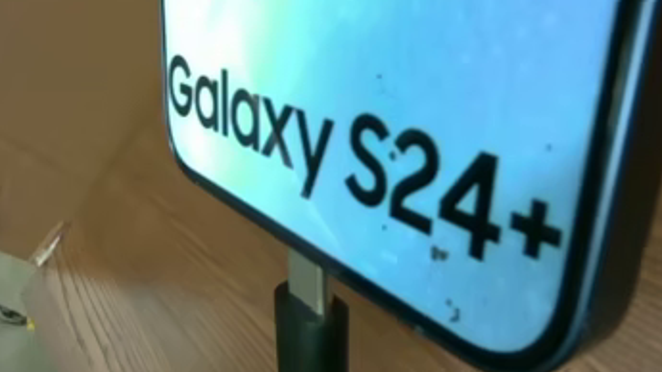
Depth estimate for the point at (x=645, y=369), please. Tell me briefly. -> The point at (x=645, y=369) is at a depth of 0.428 metres.
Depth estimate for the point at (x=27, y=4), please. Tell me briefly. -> The point at (x=27, y=4) is at a depth of 0.775 metres.
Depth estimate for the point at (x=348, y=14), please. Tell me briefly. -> The point at (x=348, y=14) is at a depth of 0.063 metres.
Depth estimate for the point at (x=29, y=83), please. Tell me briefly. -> The point at (x=29, y=83) is at a depth of 0.815 metres.
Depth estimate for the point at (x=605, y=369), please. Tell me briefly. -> The point at (x=605, y=369) is at a depth of 0.442 metres.
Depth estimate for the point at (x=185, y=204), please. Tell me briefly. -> The point at (x=185, y=204) is at a depth of 0.787 metres.
